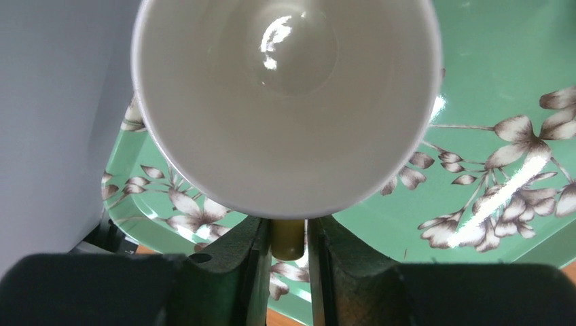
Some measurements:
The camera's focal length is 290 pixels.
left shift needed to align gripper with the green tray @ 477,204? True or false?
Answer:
False
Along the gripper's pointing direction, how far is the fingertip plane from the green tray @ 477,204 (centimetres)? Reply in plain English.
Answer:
Depth-wise, along the approach, the green tray @ 477,204 lies in front of the fingers by 2.8 centimetres.
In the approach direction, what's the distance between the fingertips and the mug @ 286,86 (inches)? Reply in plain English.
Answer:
To be level with the mug @ 286,86, the gripper must still advance 1.1 inches.
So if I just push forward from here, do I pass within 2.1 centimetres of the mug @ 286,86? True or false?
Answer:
False
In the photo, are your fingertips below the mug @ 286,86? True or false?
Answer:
True.
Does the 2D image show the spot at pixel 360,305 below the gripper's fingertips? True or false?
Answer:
True.
